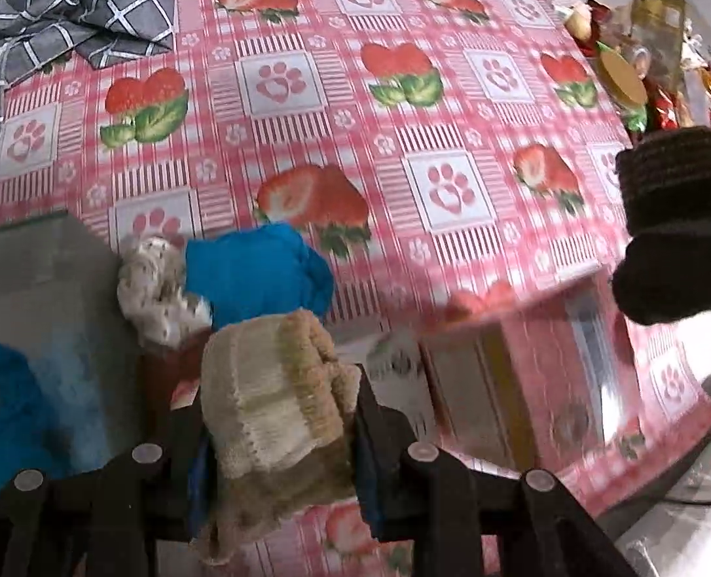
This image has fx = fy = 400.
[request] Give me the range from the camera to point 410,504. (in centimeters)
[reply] 7.3 cm
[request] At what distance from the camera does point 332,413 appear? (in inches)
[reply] 3.3 in
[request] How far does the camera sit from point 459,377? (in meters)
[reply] 0.201 m
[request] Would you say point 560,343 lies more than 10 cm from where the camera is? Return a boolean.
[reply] true
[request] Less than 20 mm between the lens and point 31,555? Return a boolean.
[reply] false
